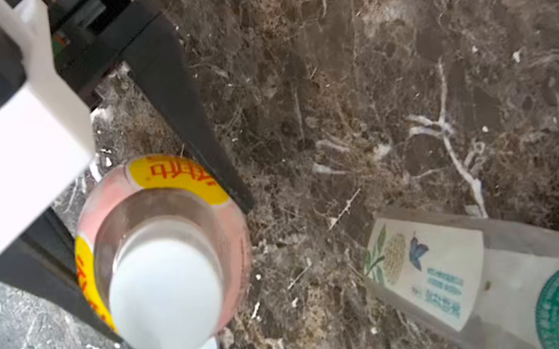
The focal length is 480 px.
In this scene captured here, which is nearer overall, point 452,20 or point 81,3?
point 81,3

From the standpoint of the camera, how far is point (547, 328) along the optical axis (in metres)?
0.213

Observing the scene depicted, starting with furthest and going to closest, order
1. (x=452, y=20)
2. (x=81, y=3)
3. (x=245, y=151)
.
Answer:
1. (x=452, y=20)
2. (x=245, y=151)
3. (x=81, y=3)

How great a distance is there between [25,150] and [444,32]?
1.154 feet

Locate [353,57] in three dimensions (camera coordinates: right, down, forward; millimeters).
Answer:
(51, -82, 362)

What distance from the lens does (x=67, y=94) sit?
3.50 inches

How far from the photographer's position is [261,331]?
13.62 inches

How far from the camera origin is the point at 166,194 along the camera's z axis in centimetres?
16.0

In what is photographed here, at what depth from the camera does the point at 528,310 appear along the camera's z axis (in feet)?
0.728

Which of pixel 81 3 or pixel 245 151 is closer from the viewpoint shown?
pixel 81 3

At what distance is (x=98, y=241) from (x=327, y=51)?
24.6 centimetres

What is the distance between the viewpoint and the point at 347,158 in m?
0.360

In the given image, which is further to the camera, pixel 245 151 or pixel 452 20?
pixel 452 20

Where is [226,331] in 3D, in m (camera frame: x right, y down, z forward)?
(-0.040, 0.099, 0.341)

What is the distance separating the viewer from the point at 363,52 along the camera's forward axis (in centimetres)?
36.3

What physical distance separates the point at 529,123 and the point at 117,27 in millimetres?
331

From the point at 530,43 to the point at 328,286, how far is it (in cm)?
22.5

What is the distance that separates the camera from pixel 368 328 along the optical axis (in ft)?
1.193

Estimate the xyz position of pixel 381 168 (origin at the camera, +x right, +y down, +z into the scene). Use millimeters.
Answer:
(68, -7, 366)

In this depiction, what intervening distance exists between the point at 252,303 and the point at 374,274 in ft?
0.269

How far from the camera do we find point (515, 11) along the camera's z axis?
38.9 centimetres

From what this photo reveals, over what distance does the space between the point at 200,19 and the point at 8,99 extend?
0.908 ft

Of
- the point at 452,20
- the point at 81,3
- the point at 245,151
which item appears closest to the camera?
the point at 81,3
